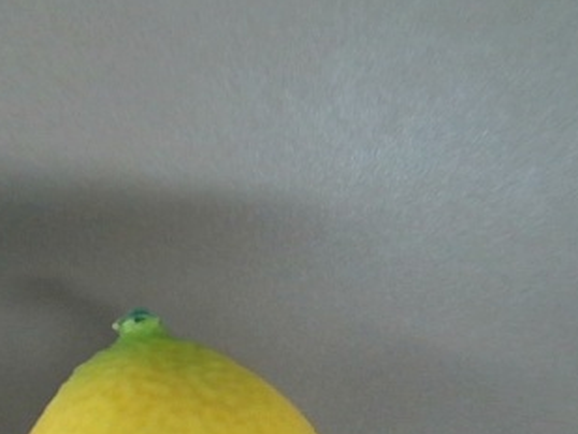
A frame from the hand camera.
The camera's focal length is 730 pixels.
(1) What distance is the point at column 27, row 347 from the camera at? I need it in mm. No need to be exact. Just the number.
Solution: 210
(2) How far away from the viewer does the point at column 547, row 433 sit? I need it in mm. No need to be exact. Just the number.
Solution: 220
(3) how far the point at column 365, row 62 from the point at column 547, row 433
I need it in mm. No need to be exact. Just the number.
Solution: 124
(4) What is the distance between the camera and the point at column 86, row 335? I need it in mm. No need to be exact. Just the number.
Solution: 211
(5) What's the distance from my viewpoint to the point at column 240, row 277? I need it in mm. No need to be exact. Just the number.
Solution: 212
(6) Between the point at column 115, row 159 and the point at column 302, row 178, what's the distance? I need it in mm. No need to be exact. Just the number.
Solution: 54
